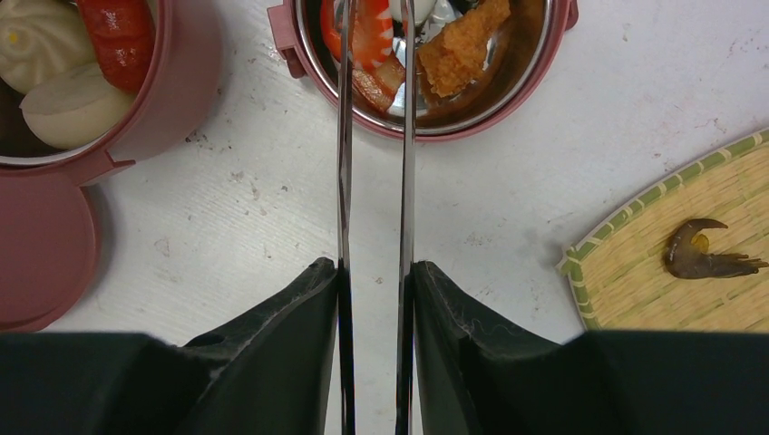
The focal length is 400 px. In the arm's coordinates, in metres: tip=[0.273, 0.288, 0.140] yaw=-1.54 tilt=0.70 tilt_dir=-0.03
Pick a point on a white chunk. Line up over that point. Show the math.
White chunk: at (73, 106)
Where the gripper would land: (367, 210)
Error right in the picture ≈ -0.144 m
Error up in the picture ≈ 0.064 m
Picture right, in the arm's axes = (cos(yaw), sin(yaw)) = (cos(-1.54), sin(-1.54)) = (0.031, -1.000)
Picture up, in the arm's axes = (-sin(yaw), cos(yaw)) = (1.000, 0.031)
Move = error right × picture right + error up × picture up = -0.144 × (0.031, -1.000) + 0.064 × (1.000, 0.031) = (0.060, 0.146) m
New position = tip + move = (0.273, 0.288) + (0.060, 0.146) = (0.333, 0.434) m
Distance to move = √(0.060² + 0.146²) = 0.158 m
Lined up already (within 0.02 m)? 0.158 ≥ 0.02, so no
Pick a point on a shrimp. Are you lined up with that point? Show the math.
Shrimp: at (372, 31)
Where the gripper would land: (367, 210)
Error right in the picture ≈ 0.002 m
Error up in the picture ≈ 0.110 m
Picture right, in the arm's axes = (cos(yaw), sin(yaw)) = (cos(-1.54), sin(-1.54)) = (0.031, -1.000)
Picture up, in the arm's axes = (-sin(yaw), cos(yaw)) = (1.000, 0.031)
Move = error right × picture right + error up × picture up = 0.002 × (0.031, -1.000) + 0.110 × (1.000, 0.031) = (0.110, 0.001) m
New position = tip + move = (0.273, 0.288) + (0.110, 0.001) = (0.383, 0.289) m
Distance to move = √(0.110² + 0.001²) = 0.110 m
Lined up (within 0.02 m)? 0.110 ≥ 0.02, so no
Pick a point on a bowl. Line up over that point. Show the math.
Bowl: at (524, 43)
Where the gripper would land: (367, 210)
Error right in the picture ≈ 0.088 m
Error up in the picture ≈ 0.102 m
Picture right, in the arm's axes = (cos(yaw), sin(yaw)) = (cos(-1.54), sin(-1.54)) = (0.031, -1.000)
Picture up, in the arm's axes = (-sin(yaw), cos(yaw)) = (1.000, 0.031)
Move = error right × picture right + error up × picture up = 0.088 × (0.031, -1.000) + 0.102 × (1.000, 0.031) = (0.105, -0.085) m
New position = tip + move = (0.273, 0.288) + (0.105, -0.085) = (0.378, 0.203) m
Distance to move = √(0.105² + (-0.085)²) = 0.135 m
Lined up already (within 0.02 m)? 0.135 ≥ 0.02, so no
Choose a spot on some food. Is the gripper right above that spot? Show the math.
Food: at (690, 263)
Where the gripper would land: (367, 210)
Error right in the picture ≈ 0.235 m
Error up in the picture ≈ -0.039 m
Picture right, in the arm's axes = (cos(yaw), sin(yaw)) = (cos(-1.54), sin(-1.54)) = (0.031, -1.000)
Picture up, in the arm's axes = (-sin(yaw), cos(yaw)) = (1.000, 0.031)
Move = error right × picture right + error up × picture up = 0.235 × (0.031, -1.000) + (-0.039) × (1.000, 0.031) = (-0.032, -0.236) m
New position = tip + move = (0.273, 0.288) + (-0.032, -0.236) = (0.241, 0.052) m
Distance to move = √((-0.032)² + (-0.236)²) = 0.238 m
Lined up (within 0.02 m)? 0.238 ≥ 0.02, so no
